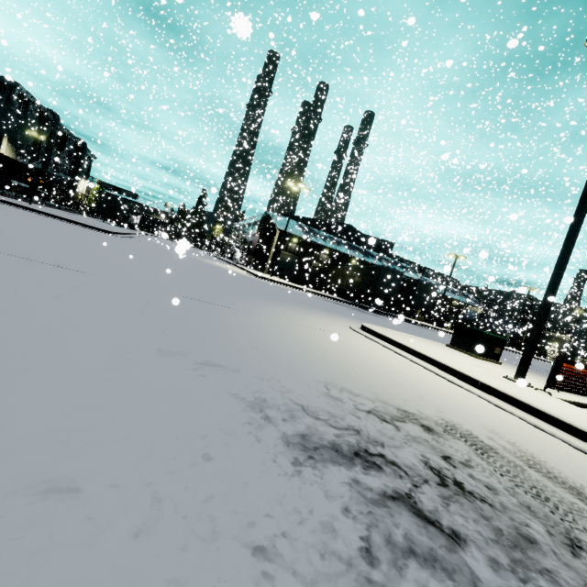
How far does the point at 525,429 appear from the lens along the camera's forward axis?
184 inches

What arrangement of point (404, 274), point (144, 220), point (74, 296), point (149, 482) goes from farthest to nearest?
point (144, 220) → point (404, 274) → point (74, 296) → point (149, 482)

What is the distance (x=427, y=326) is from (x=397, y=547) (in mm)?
35022

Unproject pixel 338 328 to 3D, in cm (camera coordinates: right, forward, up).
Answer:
(149, 962, -116)

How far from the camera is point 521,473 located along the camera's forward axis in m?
3.00

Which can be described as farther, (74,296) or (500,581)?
(74,296)

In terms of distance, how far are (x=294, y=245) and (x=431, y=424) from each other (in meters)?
38.1

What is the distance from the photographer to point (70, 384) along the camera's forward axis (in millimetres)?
2129

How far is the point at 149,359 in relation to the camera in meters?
2.97

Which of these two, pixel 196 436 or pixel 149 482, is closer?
pixel 149 482

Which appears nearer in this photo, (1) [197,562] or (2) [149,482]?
(1) [197,562]

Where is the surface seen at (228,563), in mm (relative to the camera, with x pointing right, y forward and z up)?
(-274, 1243, -1144)

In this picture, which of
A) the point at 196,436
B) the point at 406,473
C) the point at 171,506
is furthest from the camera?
the point at 406,473

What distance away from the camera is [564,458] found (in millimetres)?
3896

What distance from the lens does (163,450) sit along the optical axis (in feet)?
5.89

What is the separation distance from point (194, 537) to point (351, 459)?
1.35 metres

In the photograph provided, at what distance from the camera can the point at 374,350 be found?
7.60 metres

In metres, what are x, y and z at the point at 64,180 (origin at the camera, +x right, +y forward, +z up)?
(-53.36, 68.44, 26.41)

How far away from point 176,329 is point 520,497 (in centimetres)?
418

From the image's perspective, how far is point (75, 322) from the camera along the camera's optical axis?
333 centimetres

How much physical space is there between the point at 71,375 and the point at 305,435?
1903mm

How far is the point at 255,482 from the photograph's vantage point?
1.75 metres

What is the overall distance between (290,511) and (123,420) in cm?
121
